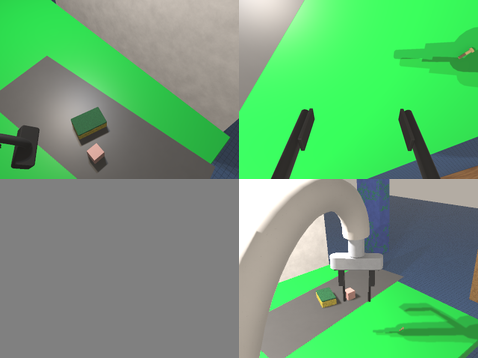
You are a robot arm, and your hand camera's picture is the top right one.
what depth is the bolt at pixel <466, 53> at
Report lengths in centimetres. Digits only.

21.1

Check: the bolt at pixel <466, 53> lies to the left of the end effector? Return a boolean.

False

